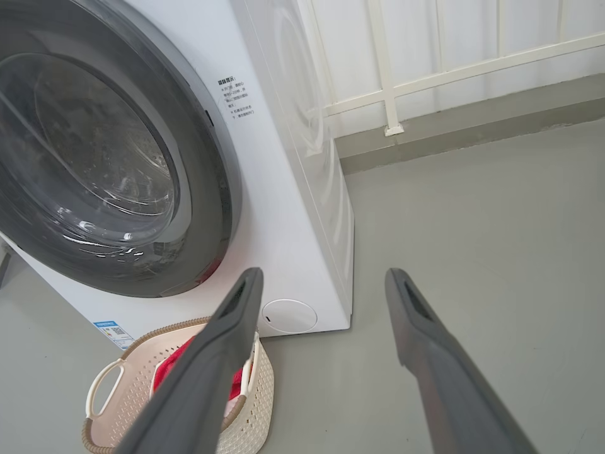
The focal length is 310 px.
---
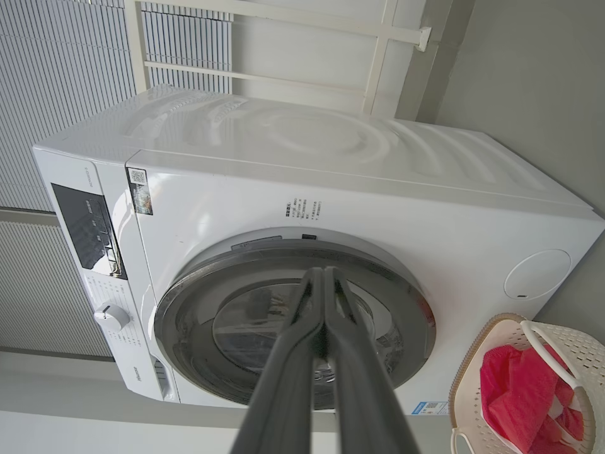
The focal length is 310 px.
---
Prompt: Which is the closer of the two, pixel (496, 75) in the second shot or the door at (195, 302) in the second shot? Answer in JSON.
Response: {"answer": "door at (195, 302) in the second shot"}

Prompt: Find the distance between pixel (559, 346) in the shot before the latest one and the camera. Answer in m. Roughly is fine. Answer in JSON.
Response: {"answer_m": 0.47}

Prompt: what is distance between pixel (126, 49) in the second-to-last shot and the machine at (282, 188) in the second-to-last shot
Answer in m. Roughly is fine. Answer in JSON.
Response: {"answer_m": 0.24}

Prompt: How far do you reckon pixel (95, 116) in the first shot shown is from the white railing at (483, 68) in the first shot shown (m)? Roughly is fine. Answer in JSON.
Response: {"answer_m": 1.23}

